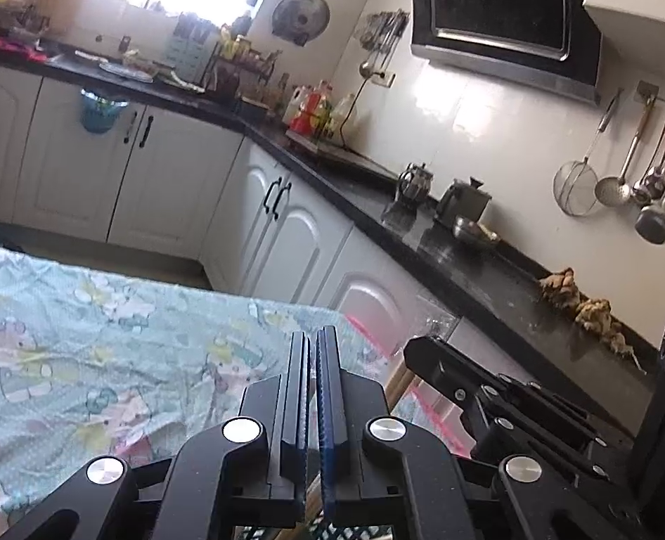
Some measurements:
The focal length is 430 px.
* **camera-to-point x=112, y=191 distance:** 1.47 m
* **excess range of point x=250, y=129 relative to the cartoon-print cloth at pixel x=26, y=359:** 1.16 m
* **distance from camera to point x=529, y=132:** 1.25 m
